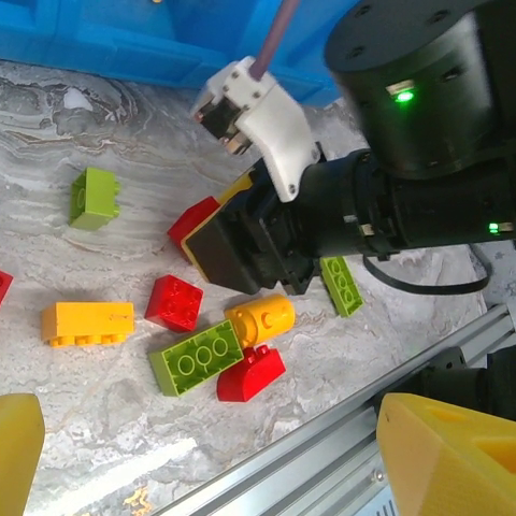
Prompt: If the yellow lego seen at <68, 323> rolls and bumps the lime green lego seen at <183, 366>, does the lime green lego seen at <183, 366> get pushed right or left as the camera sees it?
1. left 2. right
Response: 2. right

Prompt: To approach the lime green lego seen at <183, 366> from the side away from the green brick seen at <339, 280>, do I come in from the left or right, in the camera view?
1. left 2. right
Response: 1. left

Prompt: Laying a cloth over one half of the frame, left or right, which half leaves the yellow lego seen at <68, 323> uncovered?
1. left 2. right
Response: 2. right

